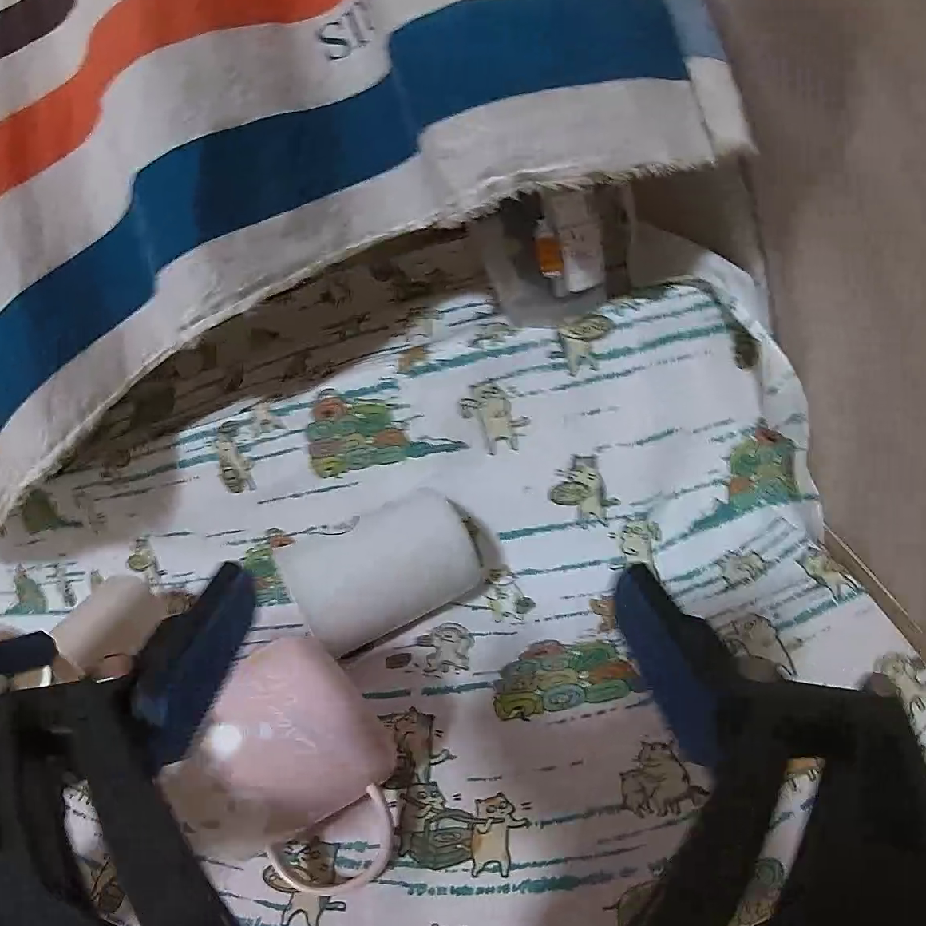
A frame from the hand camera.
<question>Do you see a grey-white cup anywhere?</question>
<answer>yes</answer>
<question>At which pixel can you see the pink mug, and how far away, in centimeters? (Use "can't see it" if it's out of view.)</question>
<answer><276, 755>, 14.7 centimeters</answer>
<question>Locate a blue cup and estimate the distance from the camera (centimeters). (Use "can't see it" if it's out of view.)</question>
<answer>can't see it</answer>
